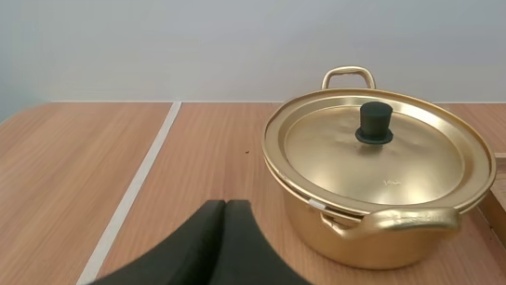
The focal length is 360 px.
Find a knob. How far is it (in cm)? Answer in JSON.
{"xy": [374, 122], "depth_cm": 26.3}
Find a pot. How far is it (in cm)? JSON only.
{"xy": [378, 177], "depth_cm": 24.2}
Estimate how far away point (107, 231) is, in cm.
29.9
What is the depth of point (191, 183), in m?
0.35
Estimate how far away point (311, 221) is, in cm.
25.0
